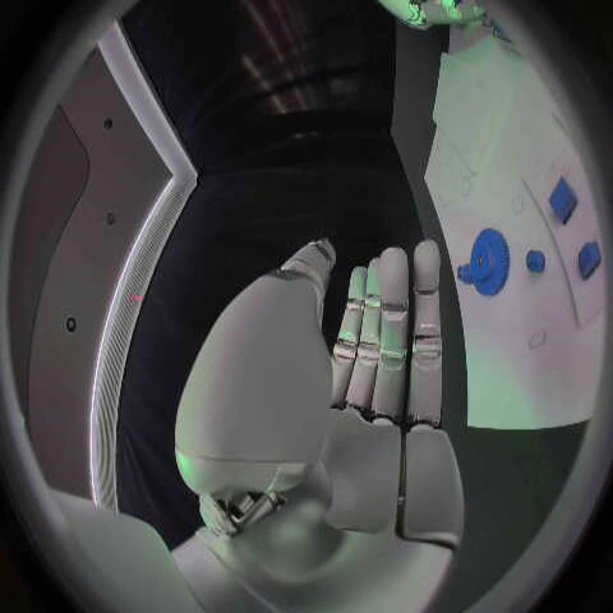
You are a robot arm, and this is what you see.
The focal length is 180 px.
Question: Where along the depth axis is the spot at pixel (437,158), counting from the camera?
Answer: 23.3 centimetres

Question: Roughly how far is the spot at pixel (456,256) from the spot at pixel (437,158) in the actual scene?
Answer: 16.8 centimetres

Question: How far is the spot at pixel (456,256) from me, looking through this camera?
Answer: 21.1 centimetres

